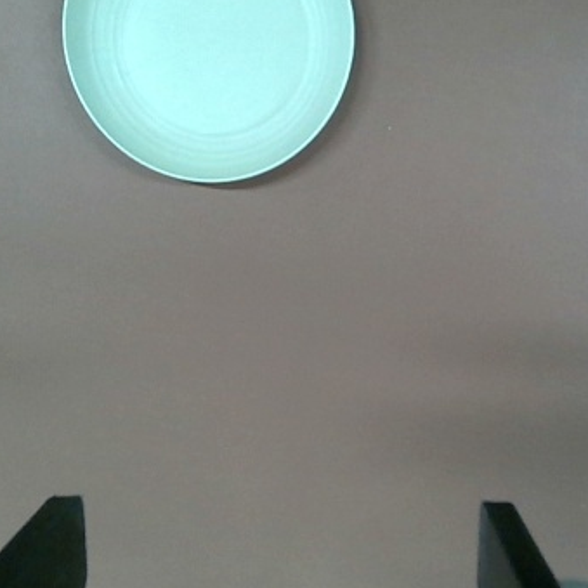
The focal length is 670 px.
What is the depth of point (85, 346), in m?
0.578
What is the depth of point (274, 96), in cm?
54.2
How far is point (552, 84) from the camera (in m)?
0.545
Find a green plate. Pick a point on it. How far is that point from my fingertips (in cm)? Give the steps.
Where the fingertips would meet: pixel (288, 516), depth ~ 16.4 cm
Green plate: pixel (210, 16), depth ~ 53.5 cm
Ahead = object depth - fingertip depth = 53.5 - 16.4 = 37.1 cm
Right of the fingertips ~ -8.6 cm
Down from the fingertips ~ -26.4 cm
Straight-line distance = sqrt(ahead**2 + right**2 + down**2) = sqrt(37.1**2 + (-8.6)**2 + (-26.4)**2) = 46.3 cm
